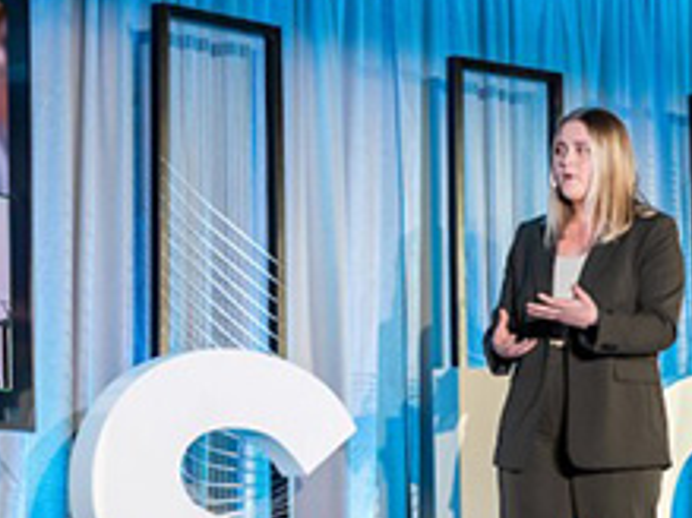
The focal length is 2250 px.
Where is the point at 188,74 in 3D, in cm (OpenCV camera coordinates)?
(-44, -51, 625)

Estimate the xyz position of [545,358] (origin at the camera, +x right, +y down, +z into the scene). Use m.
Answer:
(0.43, 0.21, 4.84)

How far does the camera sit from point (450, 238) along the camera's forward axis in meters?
6.69

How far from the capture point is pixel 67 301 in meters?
5.90

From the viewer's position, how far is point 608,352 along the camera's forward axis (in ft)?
15.5

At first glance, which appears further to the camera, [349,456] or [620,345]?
[349,456]

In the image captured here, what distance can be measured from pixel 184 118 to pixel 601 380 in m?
1.89

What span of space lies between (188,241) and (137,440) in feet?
4.10

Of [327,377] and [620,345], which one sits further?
[327,377]

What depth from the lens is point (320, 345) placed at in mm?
6468

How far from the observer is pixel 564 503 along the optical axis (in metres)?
4.82

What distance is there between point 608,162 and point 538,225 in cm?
26

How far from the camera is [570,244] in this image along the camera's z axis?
490 centimetres

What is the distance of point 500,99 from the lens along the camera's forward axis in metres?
7.05

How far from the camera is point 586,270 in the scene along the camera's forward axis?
4856 millimetres

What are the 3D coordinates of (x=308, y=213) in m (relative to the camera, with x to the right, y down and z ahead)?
(-0.11, -0.13, 6.49)

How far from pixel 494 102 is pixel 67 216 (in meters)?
1.66

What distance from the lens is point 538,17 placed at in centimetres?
722

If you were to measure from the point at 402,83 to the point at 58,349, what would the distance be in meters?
1.55

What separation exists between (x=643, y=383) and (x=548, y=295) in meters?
0.29
